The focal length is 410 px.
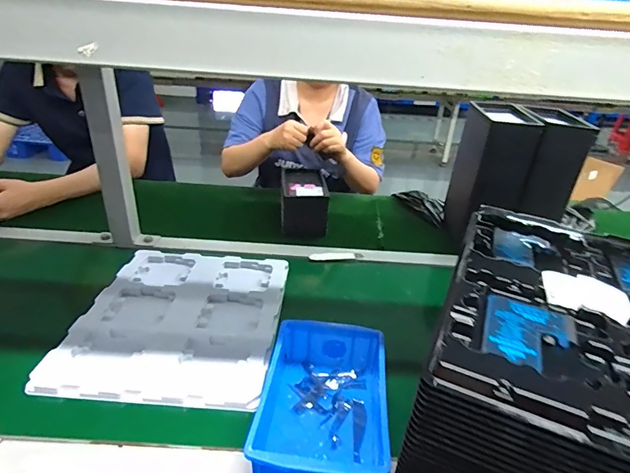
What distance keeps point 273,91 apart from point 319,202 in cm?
50.5

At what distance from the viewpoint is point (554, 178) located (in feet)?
2.470

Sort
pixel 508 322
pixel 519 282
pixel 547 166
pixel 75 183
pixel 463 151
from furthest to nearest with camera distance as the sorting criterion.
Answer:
pixel 75 183 > pixel 463 151 > pixel 547 166 > pixel 519 282 > pixel 508 322

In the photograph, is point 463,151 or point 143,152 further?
point 143,152

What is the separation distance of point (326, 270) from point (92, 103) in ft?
1.611

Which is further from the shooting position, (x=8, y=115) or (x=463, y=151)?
(x=8, y=115)

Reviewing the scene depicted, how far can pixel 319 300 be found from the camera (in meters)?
0.708

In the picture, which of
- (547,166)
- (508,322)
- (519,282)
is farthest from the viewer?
(547,166)

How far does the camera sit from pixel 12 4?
0.808ft

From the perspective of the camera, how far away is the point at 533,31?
0.246 meters

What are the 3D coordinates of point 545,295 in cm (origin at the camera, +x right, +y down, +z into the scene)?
(18.3, 4.7, 32.5)

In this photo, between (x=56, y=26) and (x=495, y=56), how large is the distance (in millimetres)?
265

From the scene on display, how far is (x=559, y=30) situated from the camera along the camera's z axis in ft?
0.802

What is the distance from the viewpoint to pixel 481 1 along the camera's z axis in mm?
240

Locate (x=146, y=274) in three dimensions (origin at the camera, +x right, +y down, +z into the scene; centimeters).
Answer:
(-29.7, 6.7, 73.4)

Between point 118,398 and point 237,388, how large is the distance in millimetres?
139

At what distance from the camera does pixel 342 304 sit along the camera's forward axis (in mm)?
704

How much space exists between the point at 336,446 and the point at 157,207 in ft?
2.561

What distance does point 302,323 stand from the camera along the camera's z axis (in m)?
0.549

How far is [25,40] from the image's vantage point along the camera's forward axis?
25.2 cm

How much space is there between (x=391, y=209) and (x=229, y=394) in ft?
2.141

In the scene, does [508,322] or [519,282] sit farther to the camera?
[519,282]

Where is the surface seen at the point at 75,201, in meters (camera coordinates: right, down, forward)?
(-0.541, -0.078, 0.942)
